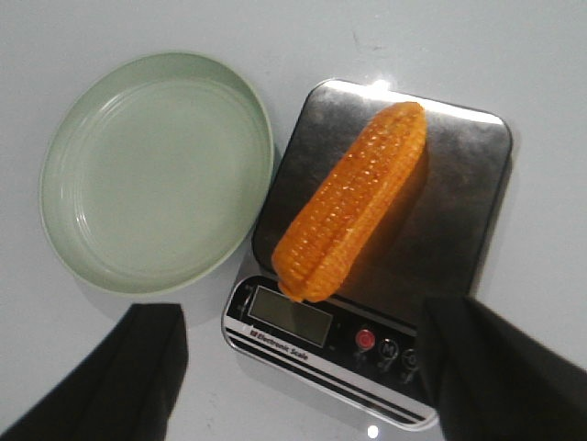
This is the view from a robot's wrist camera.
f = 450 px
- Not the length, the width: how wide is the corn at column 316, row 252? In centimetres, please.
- 3.9 cm
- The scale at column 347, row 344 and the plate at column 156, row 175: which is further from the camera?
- The plate
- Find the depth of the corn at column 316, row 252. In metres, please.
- 0.248 m
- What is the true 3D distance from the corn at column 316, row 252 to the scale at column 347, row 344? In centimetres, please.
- 7.4 cm
